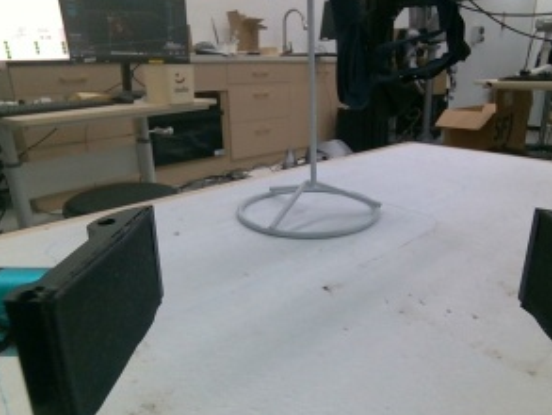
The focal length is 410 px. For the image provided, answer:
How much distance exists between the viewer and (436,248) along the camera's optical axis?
311mm

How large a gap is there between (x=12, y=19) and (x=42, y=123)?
1.561 feet

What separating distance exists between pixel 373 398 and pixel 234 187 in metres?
0.339

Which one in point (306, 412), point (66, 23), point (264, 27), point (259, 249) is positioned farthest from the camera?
point (264, 27)

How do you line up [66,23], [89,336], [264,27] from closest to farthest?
[89,336]
[66,23]
[264,27]

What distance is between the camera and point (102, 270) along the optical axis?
2.88 inches

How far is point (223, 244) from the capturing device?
0.335 meters

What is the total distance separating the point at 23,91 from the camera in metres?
2.176

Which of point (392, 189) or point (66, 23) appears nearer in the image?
point (392, 189)

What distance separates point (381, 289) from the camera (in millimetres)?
257

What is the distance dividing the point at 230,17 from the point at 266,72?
18.99 inches

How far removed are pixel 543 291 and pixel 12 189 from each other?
73.52 inches

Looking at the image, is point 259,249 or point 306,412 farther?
point 259,249

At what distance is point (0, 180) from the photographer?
2.348 meters

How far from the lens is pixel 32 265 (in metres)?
0.311

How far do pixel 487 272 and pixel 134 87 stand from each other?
2079mm

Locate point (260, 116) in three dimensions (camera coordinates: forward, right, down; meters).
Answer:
(3.126, -0.110, -0.695)

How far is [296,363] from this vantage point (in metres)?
0.198

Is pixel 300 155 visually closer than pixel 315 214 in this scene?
No

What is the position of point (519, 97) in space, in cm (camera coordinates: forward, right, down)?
(219.3, 135.7, -61.5)

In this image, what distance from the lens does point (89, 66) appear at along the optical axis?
2.327m

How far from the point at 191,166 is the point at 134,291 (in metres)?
2.924

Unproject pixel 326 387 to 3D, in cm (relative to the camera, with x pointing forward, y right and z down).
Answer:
(18.1, 2.3, 8.0)
